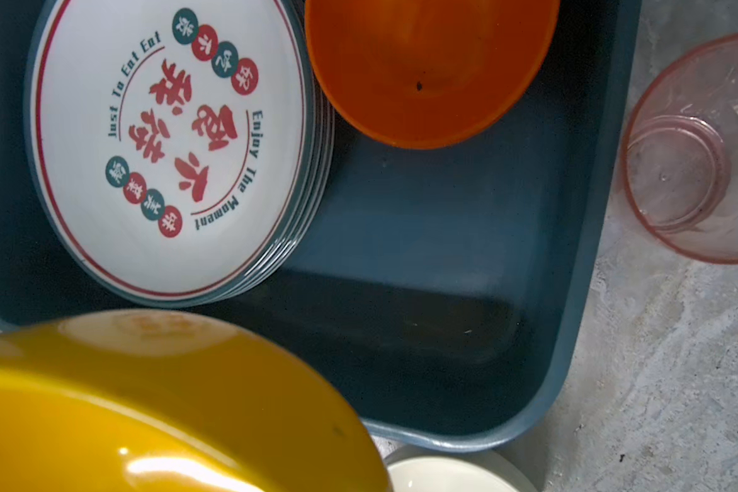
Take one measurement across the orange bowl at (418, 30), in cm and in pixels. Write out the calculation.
Real span ≈ 10.6 cm
Endpoints: (306, 30), (553, 30)
Span in pixels = 553 - 306 = 247 px
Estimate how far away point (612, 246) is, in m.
0.231
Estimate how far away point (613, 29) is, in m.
0.158
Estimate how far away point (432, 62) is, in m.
0.227
